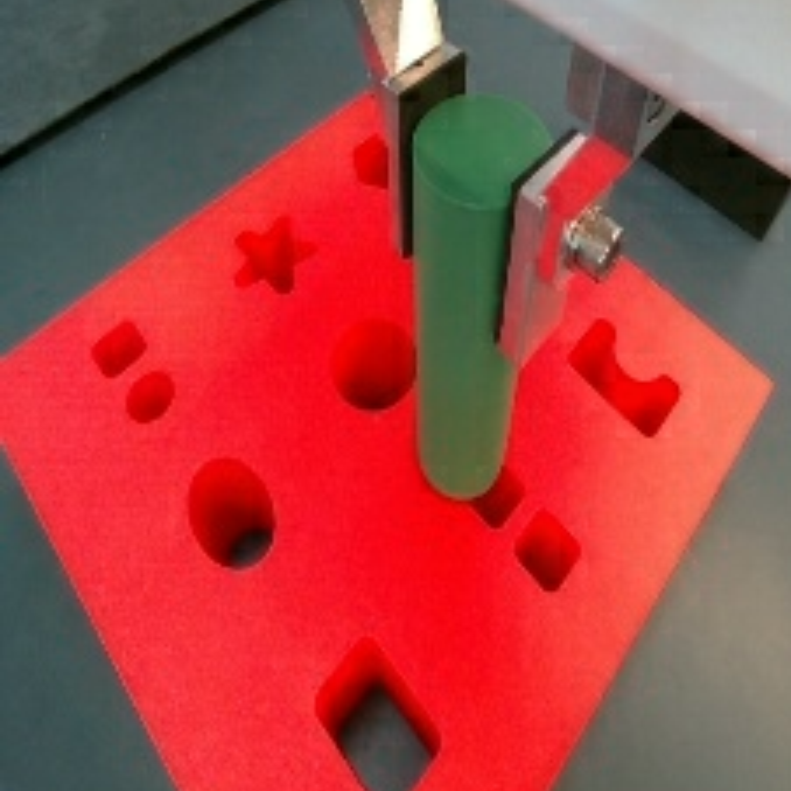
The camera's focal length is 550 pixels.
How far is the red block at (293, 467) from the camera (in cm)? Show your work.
Actual size ≈ 23.6 cm
Edge pixels: (58, 321), (616, 669)
Apparent size = sqrt((616 - 58)^2 + (669 - 321)^2) = 658 px
Depth = focal length * actual size / apparent size = 550 * 23.6 / 658 = 19.7 cm
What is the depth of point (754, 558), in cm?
24.0
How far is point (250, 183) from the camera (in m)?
0.264
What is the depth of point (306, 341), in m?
0.224
